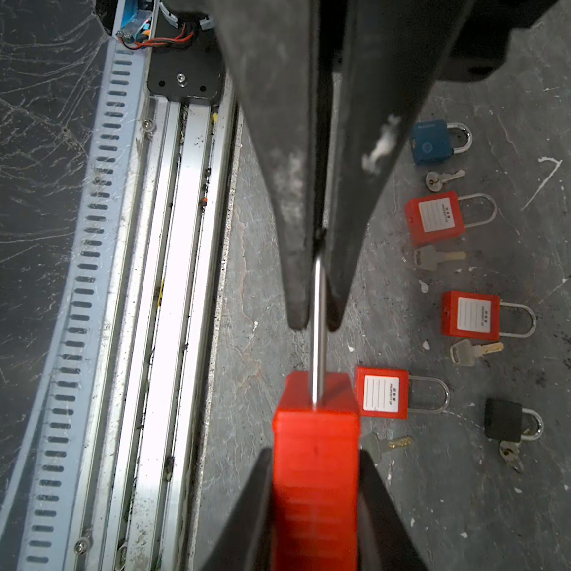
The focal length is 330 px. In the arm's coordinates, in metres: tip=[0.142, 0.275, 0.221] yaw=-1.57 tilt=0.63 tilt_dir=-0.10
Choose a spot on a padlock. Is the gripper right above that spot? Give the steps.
Padlock: pixel (430, 142)
Going straight down, the gripper lands at: (309, 464)
Error right in the picture ≈ 0.133 m
Error up in the picture ≈ 0.205 m
Picture right, in the arm's axes = (cos(yaw), sin(yaw)) = (cos(-1.57), sin(-1.57)) = (0.001, -1.000)
Picture up, in the arm's axes = (-sin(yaw), cos(yaw)) = (1.000, 0.001)
Move = error right × picture right + error up × picture up = 0.133 × (0.001, -1.000) + 0.205 × (1.000, 0.001) = (0.205, -0.133) m
Target = tip + move = (0.142, 0.275) + (0.205, -0.133) = (0.347, 0.142) m
Length of the move = √(0.205² + (-0.133)²) = 0.244 m
Lined up (within 0.02 m)? 0.244 ≥ 0.02, so no
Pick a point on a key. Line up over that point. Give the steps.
Key: pixel (427, 257)
Going straight down, the gripper lands at: (309, 464)
Error right in the picture ≈ 0.130 m
Error up in the picture ≈ 0.099 m
Picture right, in the arm's axes = (cos(yaw), sin(yaw)) = (cos(-1.57), sin(-1.57)) = (0.001, -1.000)
Picture up, in the arm's axes = (-sin(yaw), cos(yaw)) = (1.000, 0.001)
Move = error right × picture right + error up × picture up = 0.130 × (0.001, -1.000) + 0.099 × (1.000, 0.001) = (0.099, -0.130) m
Target = tip + move = (0.142, 0.275) + (0.099, -0.130) = (0.241, 0.145) m
Length of the move = √(0.099² + (-0.130)²) = 0.163 m
Lined up before the move (within 0.02 m)? 0.163 ≥ 0.02, so no
